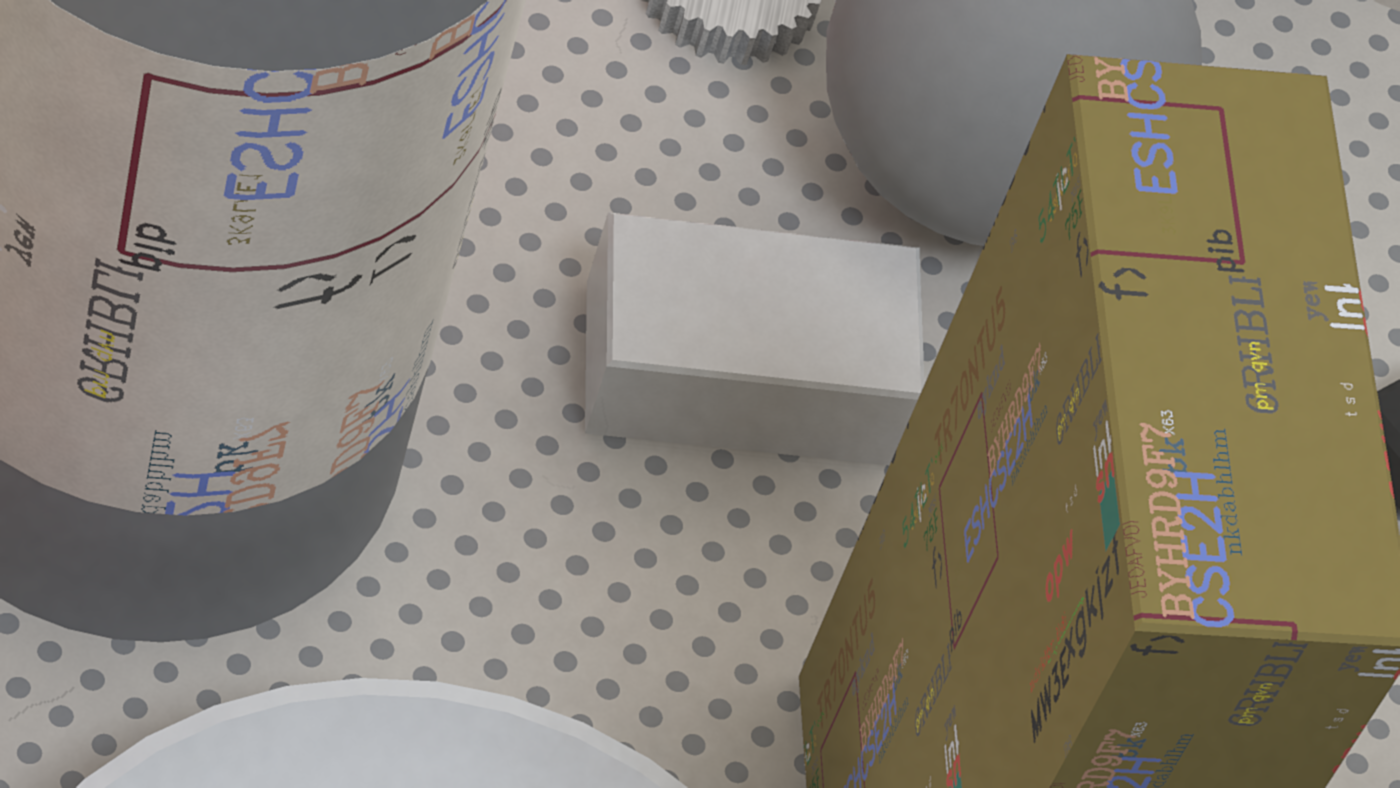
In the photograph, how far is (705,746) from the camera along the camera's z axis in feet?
2.427

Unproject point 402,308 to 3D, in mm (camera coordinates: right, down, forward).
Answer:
(-45, -13, 677)

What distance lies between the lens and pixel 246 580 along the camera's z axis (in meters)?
0.721

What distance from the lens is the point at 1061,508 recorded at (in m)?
0.596

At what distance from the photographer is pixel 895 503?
2.263 ft

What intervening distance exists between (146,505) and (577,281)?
11.8 cm

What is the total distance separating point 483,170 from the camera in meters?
0.796

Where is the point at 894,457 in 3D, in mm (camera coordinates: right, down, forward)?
(30, 10, 692)

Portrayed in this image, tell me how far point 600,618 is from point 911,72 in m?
0.108

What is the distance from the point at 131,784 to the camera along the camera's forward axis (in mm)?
687

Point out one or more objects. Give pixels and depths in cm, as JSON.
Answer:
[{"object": "block", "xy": [752, 339], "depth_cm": 75.9}]

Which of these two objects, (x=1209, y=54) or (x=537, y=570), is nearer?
(x=537, y=570)

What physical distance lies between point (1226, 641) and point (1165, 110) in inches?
3.24

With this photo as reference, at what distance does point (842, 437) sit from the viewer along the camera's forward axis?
77.0 centimetres

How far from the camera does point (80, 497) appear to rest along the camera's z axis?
695 mm

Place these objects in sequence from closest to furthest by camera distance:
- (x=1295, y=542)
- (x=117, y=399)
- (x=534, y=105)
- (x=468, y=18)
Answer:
(x=1295, y=542)
(x=468, y=18)
(x=117, y=399)
(x=534, y=105)

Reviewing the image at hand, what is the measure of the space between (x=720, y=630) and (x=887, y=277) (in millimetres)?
69

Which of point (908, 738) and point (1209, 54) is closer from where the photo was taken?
point (908, 738)
